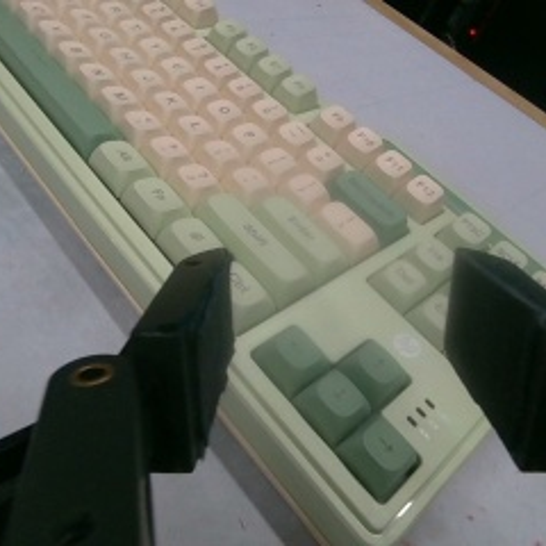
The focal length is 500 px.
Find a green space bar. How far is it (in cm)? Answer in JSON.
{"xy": [76, 117], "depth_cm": 19.3}
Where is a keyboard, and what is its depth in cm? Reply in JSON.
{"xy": [180, 137], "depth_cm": 20.6}
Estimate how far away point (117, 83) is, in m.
0.217
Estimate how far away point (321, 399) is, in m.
0.142
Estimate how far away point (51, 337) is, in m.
0.160
